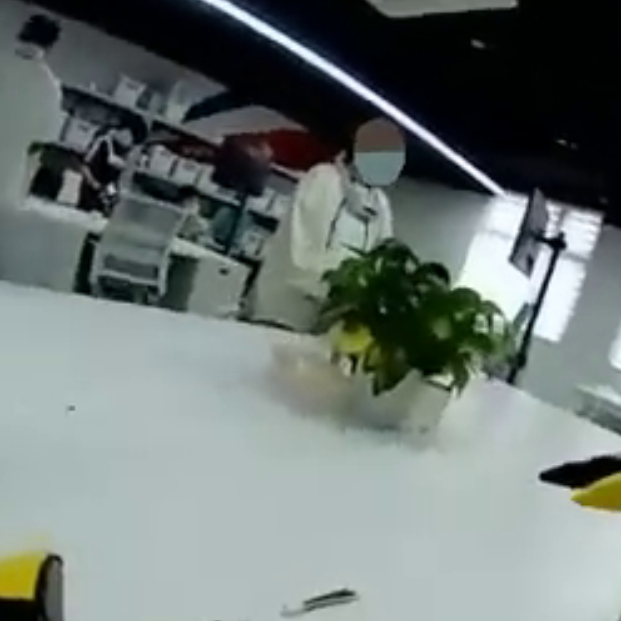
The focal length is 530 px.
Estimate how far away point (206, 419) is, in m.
0.694
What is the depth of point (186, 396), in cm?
75.2
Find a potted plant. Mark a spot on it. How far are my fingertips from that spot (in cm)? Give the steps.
Where the fingertips would meet: at (357, 524), depth ≈ 12.4 cm
Potted plant: at (411, 336), depth ≈ 91.6 cm
Ahead = object depth - fingertip depth = 91.6 - 12.4 = 79.2 cm
Right of the fingertips ≈ 7.9 cm
Down from the fingertips ≈ -2.1 cm
Distance = √(ahead² + right² + down²) = √(79.2² + 7.9² + (-2.1)²) = 79.6 cm
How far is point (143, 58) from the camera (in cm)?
508.3
